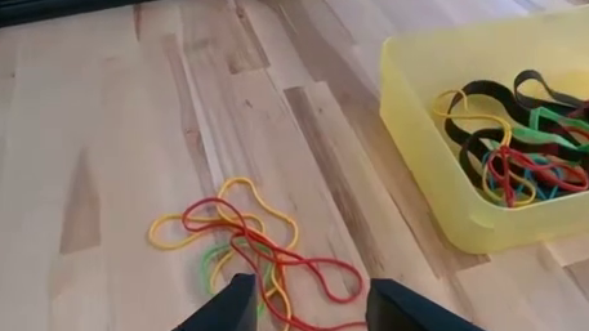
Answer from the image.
Say the move that gets the fingers lined up with the yellow bin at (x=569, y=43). Roughly is fine. Don't use digits.
twenty-six centimetres right, seven centimetres up
how far do the fingers have to go forward to get to the yellow bin
Roughly is fine. Don't use digits.
thirty-three centimetres
